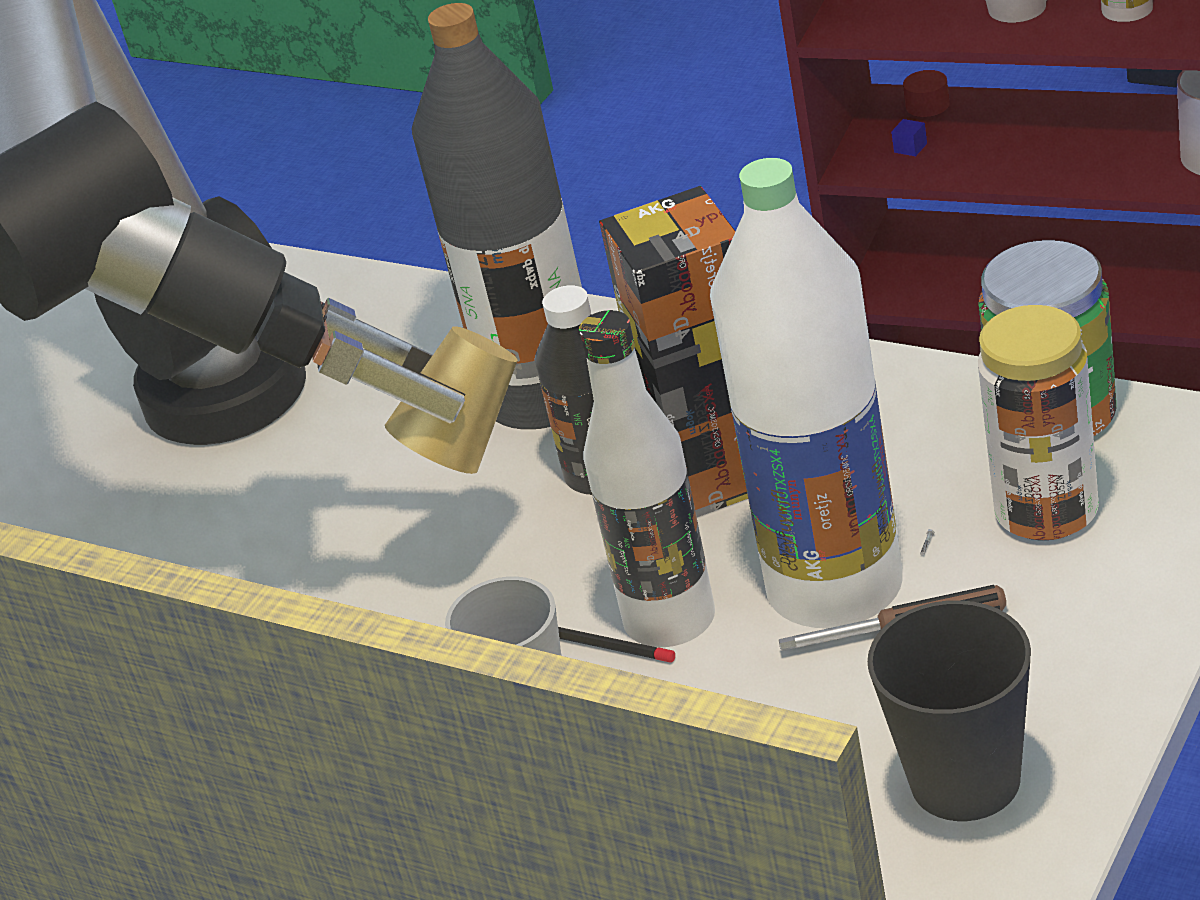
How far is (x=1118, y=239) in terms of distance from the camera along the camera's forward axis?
9.671 ft

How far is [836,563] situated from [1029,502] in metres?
0.134

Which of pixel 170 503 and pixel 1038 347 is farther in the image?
pixel 170 503

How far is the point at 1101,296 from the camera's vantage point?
1632 mm

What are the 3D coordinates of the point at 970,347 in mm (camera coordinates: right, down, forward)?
(458, -127, 3131)

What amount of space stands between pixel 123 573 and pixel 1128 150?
1.838 meters

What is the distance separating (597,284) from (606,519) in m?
1.882

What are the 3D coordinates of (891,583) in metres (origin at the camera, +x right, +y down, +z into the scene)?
(0.183, 0.084, 1.587)

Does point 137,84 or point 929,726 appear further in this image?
point 137,84

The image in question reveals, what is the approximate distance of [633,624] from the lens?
5.241ft

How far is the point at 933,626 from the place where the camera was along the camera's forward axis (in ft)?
4.735

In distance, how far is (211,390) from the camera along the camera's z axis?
1.850 m

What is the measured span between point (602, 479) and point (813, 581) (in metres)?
0.150

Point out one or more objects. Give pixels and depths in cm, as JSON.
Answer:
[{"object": "pencil", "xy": [617, 645], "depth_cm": 159.9}, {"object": "jar", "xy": [1038, 422], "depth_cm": 154.5}]

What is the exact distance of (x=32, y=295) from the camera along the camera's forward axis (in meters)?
1.504

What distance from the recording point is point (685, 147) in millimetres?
3640

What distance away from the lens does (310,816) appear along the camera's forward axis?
47.31 inches
